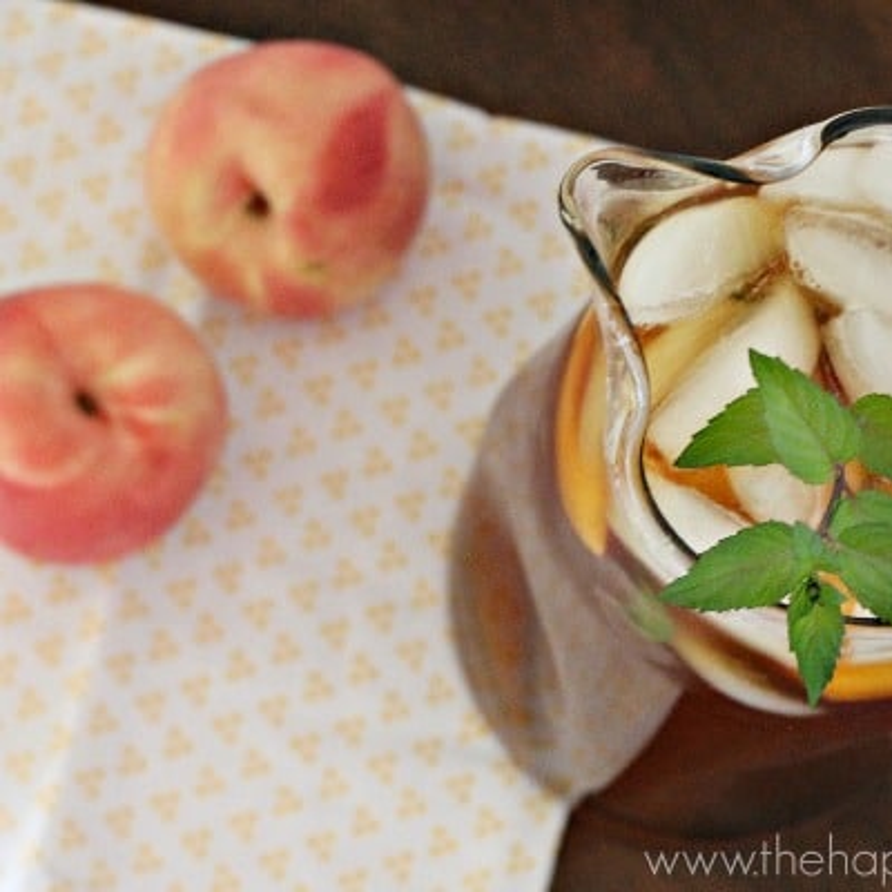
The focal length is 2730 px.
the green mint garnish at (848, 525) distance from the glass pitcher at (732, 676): 66mm
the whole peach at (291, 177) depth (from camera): 764mm
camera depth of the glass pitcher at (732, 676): 600mm
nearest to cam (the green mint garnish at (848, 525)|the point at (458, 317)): The green mint garnish at (848, 525)
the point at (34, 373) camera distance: 744mm
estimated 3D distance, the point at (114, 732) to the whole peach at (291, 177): 164mm
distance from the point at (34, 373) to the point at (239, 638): 96mm
